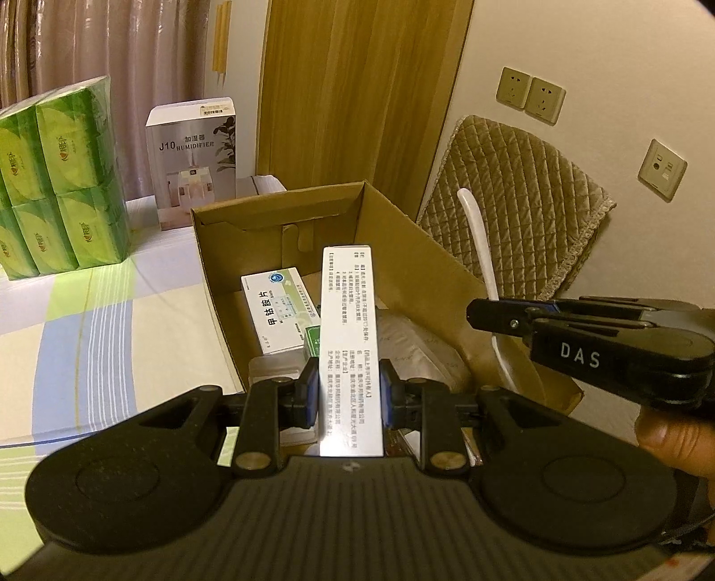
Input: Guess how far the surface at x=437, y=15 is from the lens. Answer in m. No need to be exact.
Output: 0.56m
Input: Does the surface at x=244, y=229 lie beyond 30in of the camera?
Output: No
